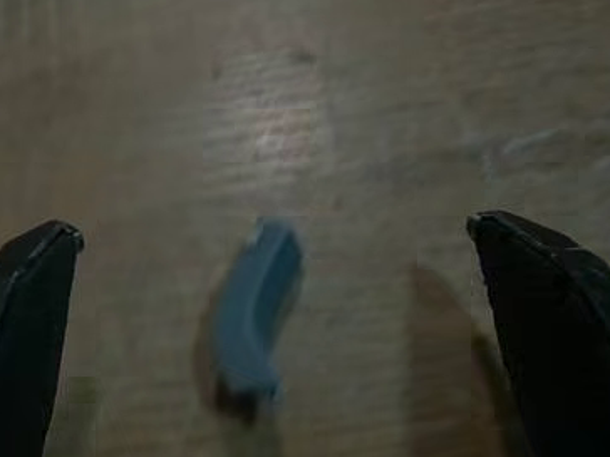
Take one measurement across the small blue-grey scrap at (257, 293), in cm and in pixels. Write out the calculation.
Actual span ≈ 3.6 cm
Endpoints: (239, 397), (271, 220)
Span in the image = √((271 − 239)² + (397 − 220)²) = 180 px
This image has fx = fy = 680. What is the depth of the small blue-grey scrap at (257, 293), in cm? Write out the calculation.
Depth = focal length × actual span ÷ span in the image = 680 × 3.6 ÷ 180 = 13.6 cm
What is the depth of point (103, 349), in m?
0.13
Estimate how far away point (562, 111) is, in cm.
15.3
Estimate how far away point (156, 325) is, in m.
0.13
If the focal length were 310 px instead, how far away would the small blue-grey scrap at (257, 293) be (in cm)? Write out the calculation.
Depth = focal length × actual span ÷ span in the image = 310 × 3.6 ÷ 180 = 6.2 cm
